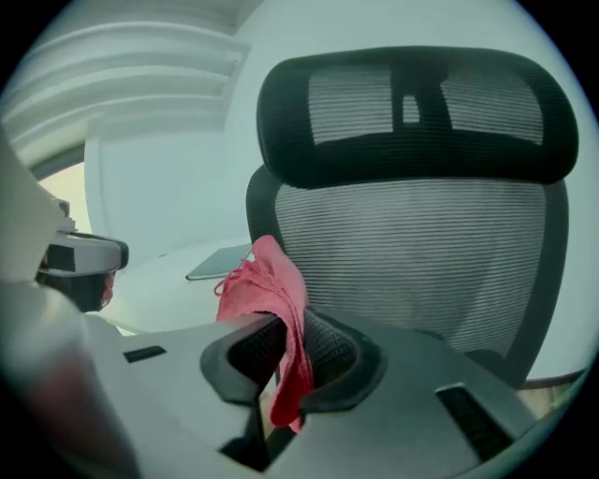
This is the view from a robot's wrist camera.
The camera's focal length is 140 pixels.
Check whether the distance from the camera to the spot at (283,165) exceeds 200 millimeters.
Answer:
no
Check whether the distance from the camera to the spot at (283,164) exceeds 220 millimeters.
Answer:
no
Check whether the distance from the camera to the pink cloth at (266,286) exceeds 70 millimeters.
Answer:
yes
